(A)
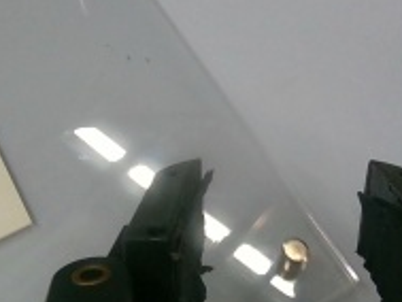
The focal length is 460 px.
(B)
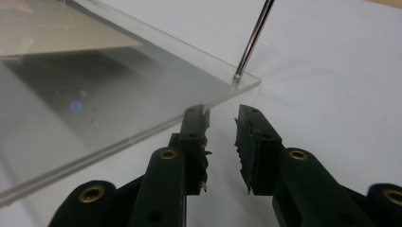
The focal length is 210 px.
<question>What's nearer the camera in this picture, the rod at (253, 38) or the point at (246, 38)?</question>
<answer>The rod at (253, 38)</answer>
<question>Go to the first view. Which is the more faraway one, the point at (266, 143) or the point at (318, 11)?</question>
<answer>The point at (318, 11)</answer>
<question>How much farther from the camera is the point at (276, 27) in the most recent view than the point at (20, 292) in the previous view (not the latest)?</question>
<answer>0.083 m</answer>
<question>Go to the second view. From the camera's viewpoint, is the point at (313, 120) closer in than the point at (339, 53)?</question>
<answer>Yes</answer>
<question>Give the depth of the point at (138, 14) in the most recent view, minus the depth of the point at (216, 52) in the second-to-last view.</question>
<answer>0.055 m</answer>
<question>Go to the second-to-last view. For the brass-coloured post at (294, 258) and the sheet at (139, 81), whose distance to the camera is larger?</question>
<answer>The sheet</answer>
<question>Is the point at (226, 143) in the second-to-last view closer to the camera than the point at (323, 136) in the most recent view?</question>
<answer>No</answer>
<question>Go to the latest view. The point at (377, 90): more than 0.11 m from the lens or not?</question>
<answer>Yes</answer>
